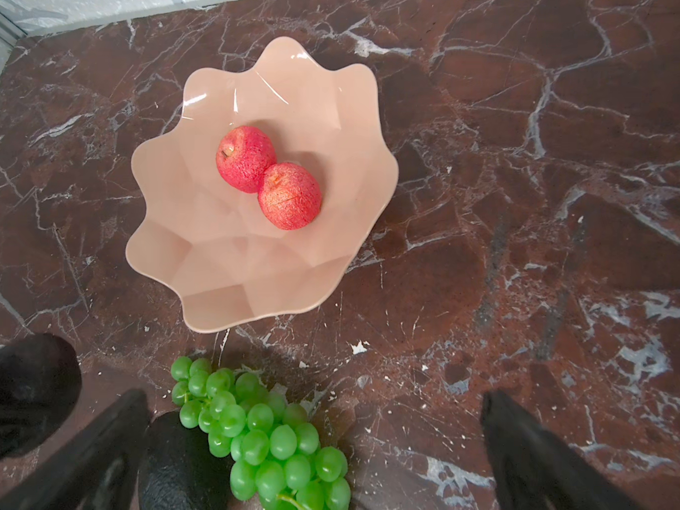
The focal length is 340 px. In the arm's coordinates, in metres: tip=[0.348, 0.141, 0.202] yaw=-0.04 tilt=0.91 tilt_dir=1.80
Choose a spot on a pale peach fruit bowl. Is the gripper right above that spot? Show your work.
Pale peach fruit bowl: at (238, 274)
Going straight down, the gripper lands at: (392, 379)
Offset right in the image ≈ -0.131 m
Offset up in the image ≈ 0.081 m
Image right, in the arm's axes = (cos(yaw), sin(yaw)) = (cos(-0.04), sin(-0.04)) = (0.999, -0.040)
Image up, in the arm's axes = (-sin(yaw), cos(yaw)) = (0.040, 0.999)
Move = offset right · image right + offset up · image up = -0.131 · (0.999, -0.040) + 0.081 · (0.040, 0.999) = (-0.128, 0.086) m
Goal = tip + move = (0.348, 0.141) + (-0.128, 0.086) = (0.220, 0.227) m
Length of the move = √((-0.128)² + 0.086²) = 0.154 m
Lined up (within 0.02 m)? 0.154 ≥ 0.02, so no
